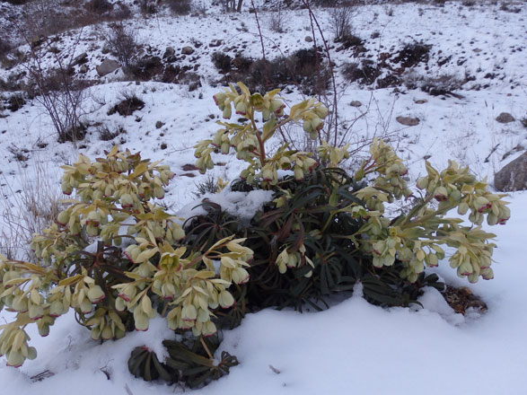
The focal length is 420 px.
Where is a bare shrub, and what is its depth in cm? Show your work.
Pixel: (59, 89)
Endpoints: (43, 43), (76, 141)
Apparent size = sqrt((76 - 43)^2 + (141 - 43)^2) = 103 px
Physical size ≈ 78.1 cm
Distance = focal length * physical size / apparent size = 420 * 78.1 / 103 = 318.5 cm
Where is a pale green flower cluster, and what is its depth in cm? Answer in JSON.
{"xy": [101, 270], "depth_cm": 63.3}
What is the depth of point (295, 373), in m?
0.615
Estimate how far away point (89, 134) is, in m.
3.002
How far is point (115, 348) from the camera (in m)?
0.676
